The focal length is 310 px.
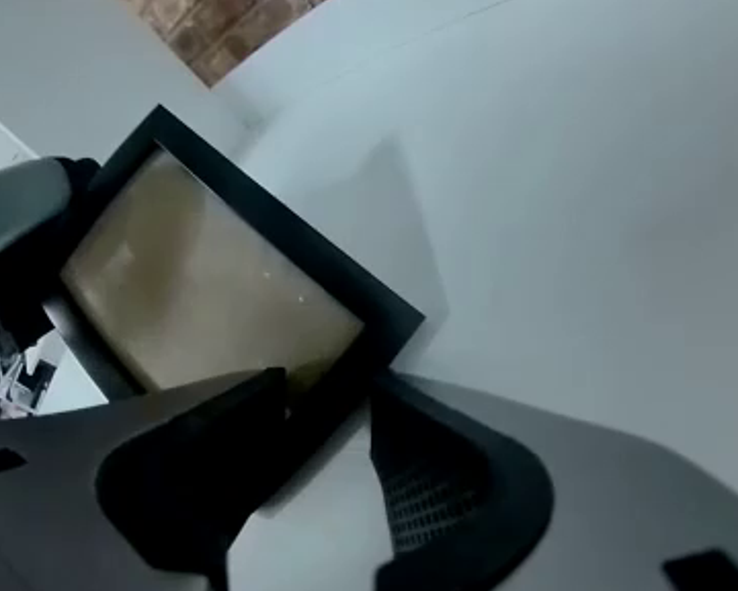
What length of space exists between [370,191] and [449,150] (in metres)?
0.06

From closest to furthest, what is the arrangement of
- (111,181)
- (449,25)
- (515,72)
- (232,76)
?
(111,181) → (515,72) → (449,25) → (232,76)

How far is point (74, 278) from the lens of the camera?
10.2cm

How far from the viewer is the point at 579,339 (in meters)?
0.11

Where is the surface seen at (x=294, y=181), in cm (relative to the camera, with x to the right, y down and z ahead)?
(-6.3, -9.6, 24.6)

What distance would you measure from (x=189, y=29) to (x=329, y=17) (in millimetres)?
275

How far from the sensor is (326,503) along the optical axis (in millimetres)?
123

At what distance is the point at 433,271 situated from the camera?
0.490ft

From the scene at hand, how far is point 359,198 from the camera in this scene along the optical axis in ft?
0.64

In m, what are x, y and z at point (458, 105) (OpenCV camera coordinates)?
(0.065, -0.125, 0.183)

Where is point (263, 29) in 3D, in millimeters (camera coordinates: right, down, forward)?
(-144, -374, 320)

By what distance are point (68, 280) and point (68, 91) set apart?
273 millimetres

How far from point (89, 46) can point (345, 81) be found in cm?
30.5

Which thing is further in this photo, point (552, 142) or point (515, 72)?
point (515, 72)

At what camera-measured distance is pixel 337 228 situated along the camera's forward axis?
0.20 m

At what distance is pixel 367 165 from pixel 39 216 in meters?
0.19

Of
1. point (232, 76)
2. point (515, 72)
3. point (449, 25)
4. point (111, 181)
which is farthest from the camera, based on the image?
point (232, 76)

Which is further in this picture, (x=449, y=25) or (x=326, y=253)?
(x=449, y=25)

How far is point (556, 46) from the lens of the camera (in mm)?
156

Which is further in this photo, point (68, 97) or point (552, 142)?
point (68, 97)

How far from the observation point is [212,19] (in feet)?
0.99

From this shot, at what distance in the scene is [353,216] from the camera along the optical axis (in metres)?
0.19
